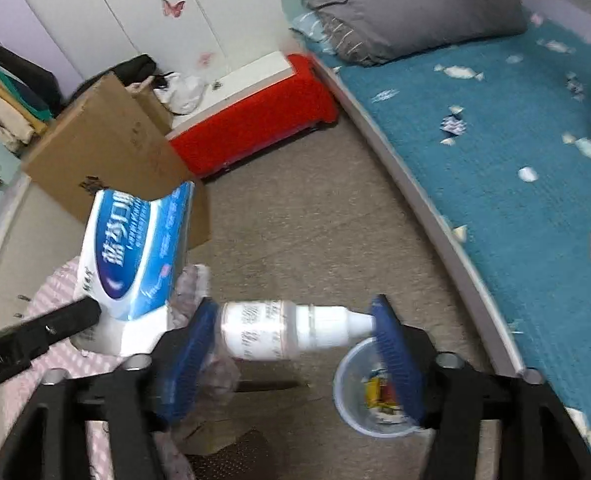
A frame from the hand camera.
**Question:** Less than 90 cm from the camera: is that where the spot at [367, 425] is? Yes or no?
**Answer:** yes

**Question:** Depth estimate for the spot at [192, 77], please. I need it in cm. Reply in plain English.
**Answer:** Its depth is about 139.3 cm.

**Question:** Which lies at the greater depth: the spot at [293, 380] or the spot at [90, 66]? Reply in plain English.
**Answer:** Looks like the spot at [90, 66].

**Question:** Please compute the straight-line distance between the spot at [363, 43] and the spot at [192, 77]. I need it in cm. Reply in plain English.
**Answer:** ~95.3 cm

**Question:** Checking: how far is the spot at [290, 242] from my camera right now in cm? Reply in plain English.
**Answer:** Approximately 122.9 cm.

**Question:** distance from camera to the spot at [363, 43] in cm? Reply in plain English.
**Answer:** 87.3 cm, roughly.

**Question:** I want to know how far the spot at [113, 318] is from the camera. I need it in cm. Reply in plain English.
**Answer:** Maybe 16.5 cm.

